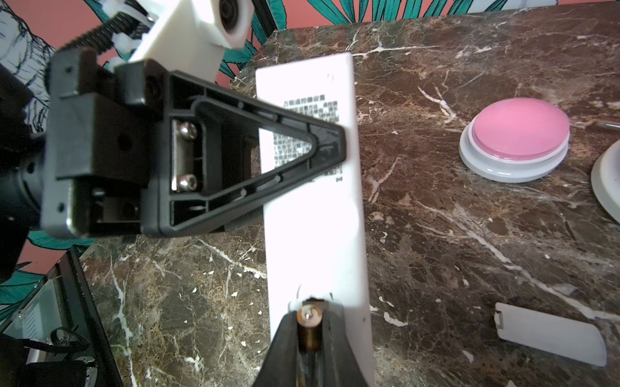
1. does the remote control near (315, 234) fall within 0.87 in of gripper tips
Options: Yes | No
No
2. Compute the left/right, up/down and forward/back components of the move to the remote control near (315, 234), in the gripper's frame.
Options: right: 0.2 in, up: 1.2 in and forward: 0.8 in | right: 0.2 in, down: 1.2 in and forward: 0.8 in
right: 0.2 in, up: 1.2 in and forward: 0.8 in
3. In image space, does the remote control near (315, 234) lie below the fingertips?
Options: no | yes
no
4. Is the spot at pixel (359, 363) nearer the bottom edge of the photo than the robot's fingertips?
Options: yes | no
yes
